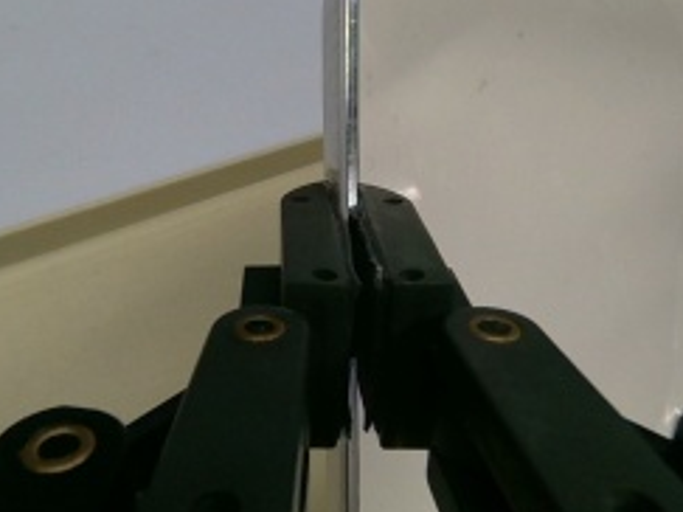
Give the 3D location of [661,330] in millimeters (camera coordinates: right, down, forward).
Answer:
(91, 21, 180)

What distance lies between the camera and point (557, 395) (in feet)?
0.213

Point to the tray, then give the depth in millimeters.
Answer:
(29, 333), 190 millimeters

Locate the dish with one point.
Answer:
[549,153]

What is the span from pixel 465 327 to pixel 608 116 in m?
0.122

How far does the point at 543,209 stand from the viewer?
163 millimetres

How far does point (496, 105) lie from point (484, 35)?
0.017 m

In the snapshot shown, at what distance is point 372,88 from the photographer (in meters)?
0.134

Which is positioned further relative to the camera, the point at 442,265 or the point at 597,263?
the point at 597,263

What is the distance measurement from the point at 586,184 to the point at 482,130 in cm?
3.8

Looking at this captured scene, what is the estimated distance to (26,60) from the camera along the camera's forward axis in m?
0.256

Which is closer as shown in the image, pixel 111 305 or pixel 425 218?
pixel 425 218

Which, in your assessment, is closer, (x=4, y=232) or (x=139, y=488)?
(x=139, y=488)

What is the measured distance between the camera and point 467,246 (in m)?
0.150

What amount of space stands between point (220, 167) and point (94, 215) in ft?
0.177

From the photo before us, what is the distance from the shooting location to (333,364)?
0.274 ft

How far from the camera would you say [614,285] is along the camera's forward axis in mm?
172

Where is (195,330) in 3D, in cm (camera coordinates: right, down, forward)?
(-5.2, 2.6, 21.2)

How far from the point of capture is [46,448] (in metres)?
0.059
